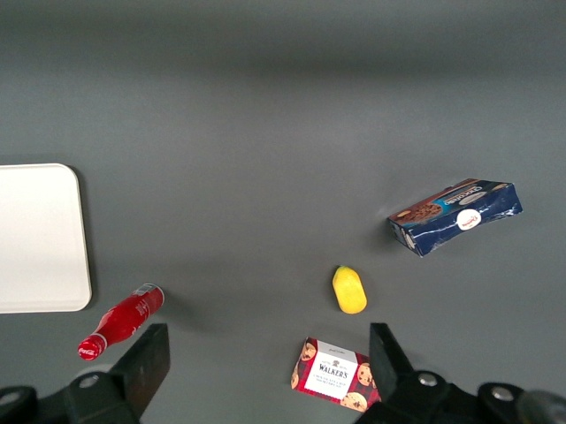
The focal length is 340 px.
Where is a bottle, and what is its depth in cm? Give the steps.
Location: (118, 324)
Opposite edges: (108, 310), (132, 334)
Apparent size = √((132 − 108)² + (334 − 310)²) = 34 px
Physical size ≈ 5.0 cm
Distance = focal length × physical size / apparent size = 340 × 5.0 / 34 = 50.0 cm
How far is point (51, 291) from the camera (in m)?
0.61
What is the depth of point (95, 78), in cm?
56.4
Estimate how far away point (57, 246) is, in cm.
60.1
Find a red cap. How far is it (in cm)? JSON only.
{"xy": [93, 344], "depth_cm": 43.0}
